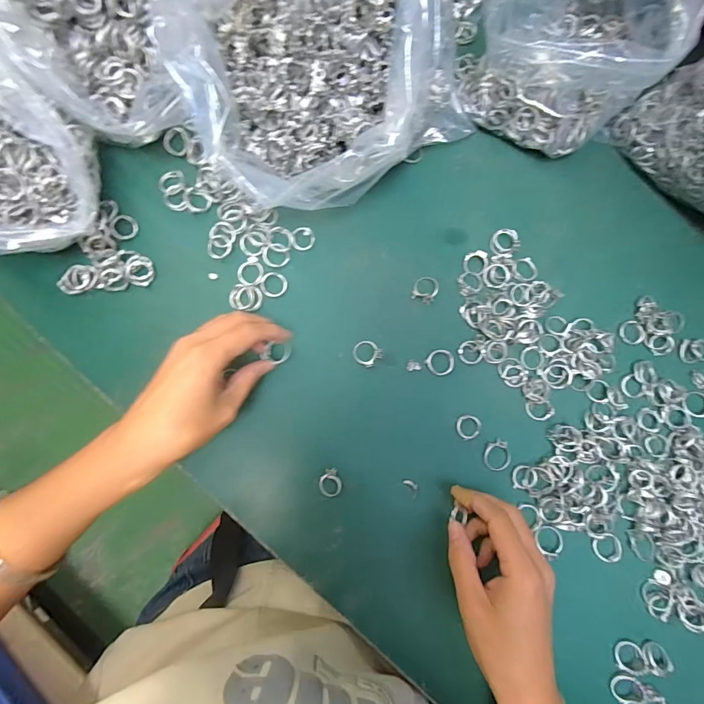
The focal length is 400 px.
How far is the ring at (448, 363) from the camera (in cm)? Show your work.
Endpoints: (424, 361), (454, 361)
Physical size ≈ 2.7 cm
Apparent size = 454 - 424 = 30 px
Distance from the camera = focal length × physical size / apparent size = 400 × 2.7 / 30 = 36.0 cm
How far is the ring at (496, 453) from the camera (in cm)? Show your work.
Endpoints: (497, 439), (497, 472)
Physical size ≈ 2.7 cm
Apparent size = 472 - 439 = 33 px
Distance from the camera = focal length × physical size / apparent size = 400 × 2.7 / 33 = 32.7 cm
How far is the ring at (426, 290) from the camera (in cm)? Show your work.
Endpoints: (411, 290), (438, 290)
Physical size ≈ 2.4 cm
Apparent size = 438 - 411 = 27 px
Distance from the camera = focal length × physical size / apparent size = 400 × 2.4 / 27 = 35.6 cm
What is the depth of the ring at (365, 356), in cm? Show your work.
Endpoints: (355, 344), (375, 364)
Physical size ≈ 2.4 cm
Apparent size = √((375 - 355)² + (364 - 344)²) = 28 px
Distance from the camera = focal length × physical size / apparent size = 400 × 2.4 / 28 = 34.3 cm
